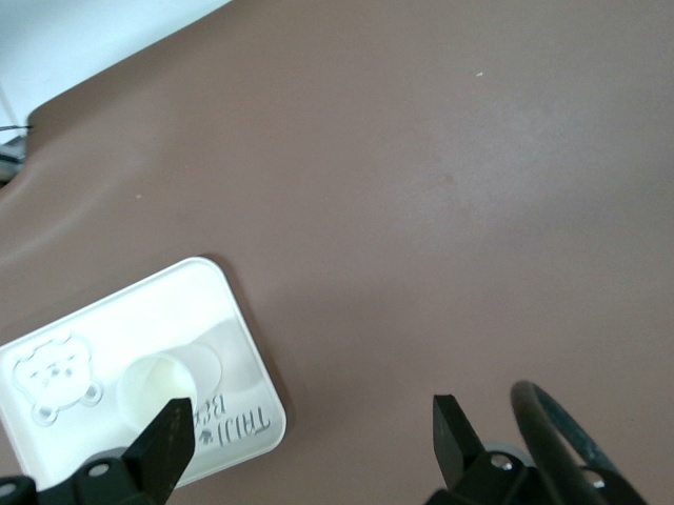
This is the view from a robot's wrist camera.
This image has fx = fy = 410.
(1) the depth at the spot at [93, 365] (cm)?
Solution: Close to 45.7cm.
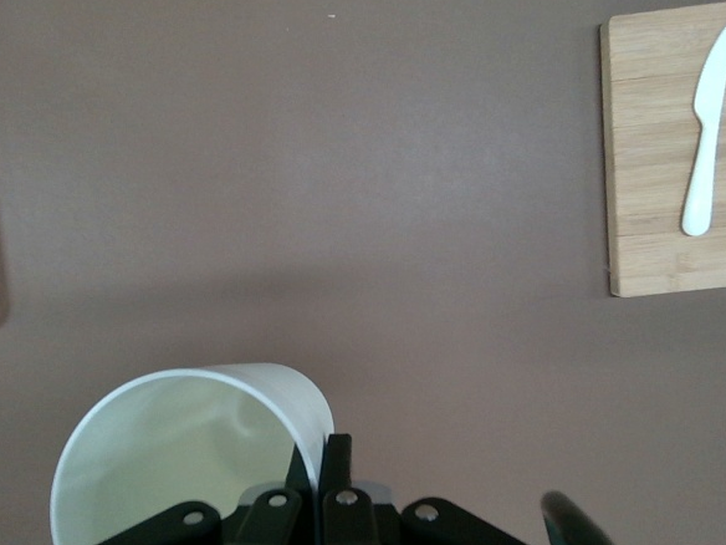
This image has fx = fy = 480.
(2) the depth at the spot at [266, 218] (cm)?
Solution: Close to 42.9cm.
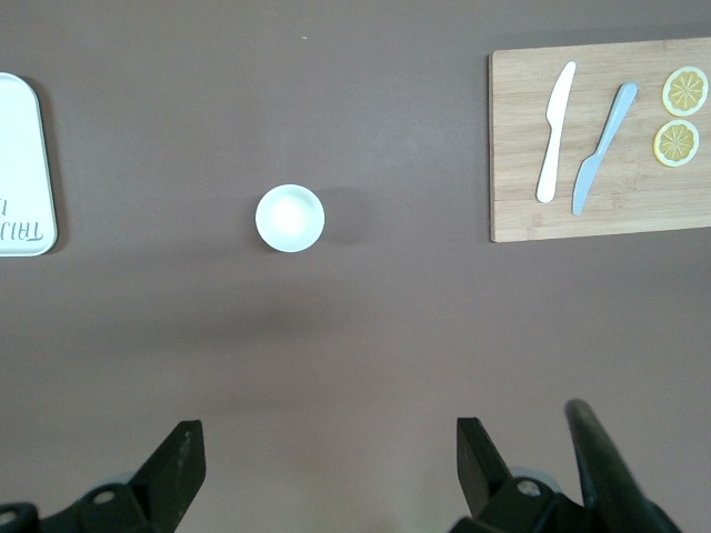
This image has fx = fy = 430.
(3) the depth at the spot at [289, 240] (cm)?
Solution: Close to 52.3cm.
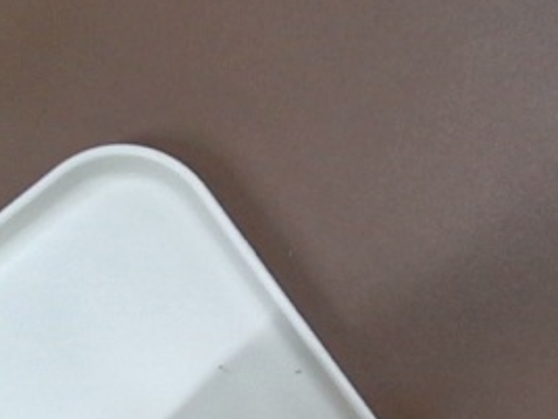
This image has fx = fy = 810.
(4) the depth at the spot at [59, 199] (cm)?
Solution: Close to 25.8cm.
